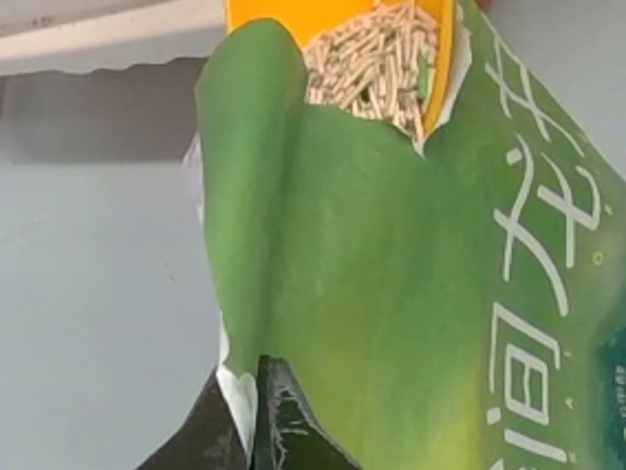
### Tell me which of the spot at pixel (67, 329) and the spot at pixel (263, 40) is more distant from the lens.
Options: the spot at pixel (263, 40) | the spot at pixel (67, 329)
the spot at pixel (67, 329)

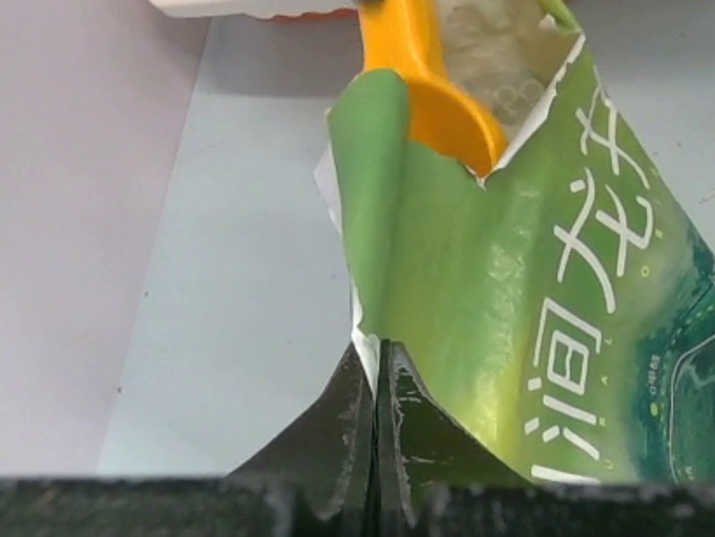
### Tell me which of the spot at pixel (544, 404) and the spot at pixel (474, 79) is more distant from the lens.
Options: the spot at pixel (474, 79) | the spot at pixel (544, 404)
the spot at pixel (474, 79)

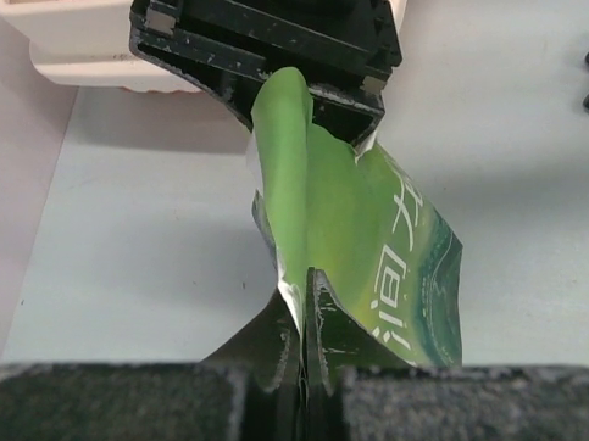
### Tell me which of the spot at pixel (292, 296) and the spot at pixel (368, 140) is more distant from the lens.
Options: the spot at pixel (292, 296) | the spot at pixel (368, 140)
the spot at pixel (368, 140)

